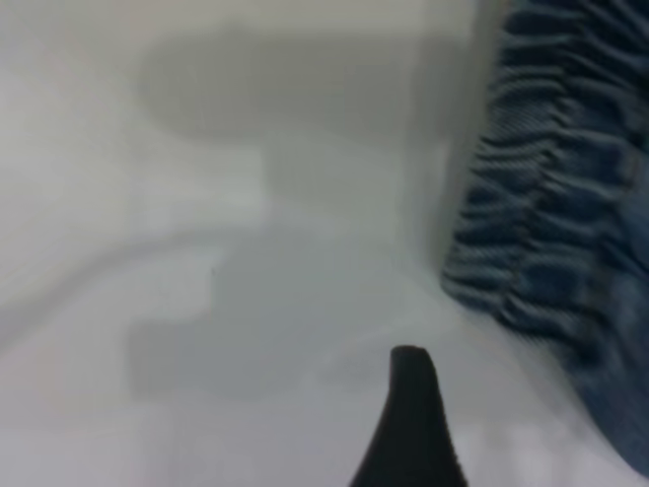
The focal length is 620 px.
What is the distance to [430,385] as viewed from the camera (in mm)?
109

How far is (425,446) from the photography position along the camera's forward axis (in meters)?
0.090

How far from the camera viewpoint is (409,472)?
0.275ft

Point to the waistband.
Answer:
(549, 203)

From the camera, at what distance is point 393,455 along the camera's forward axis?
3.46 inches
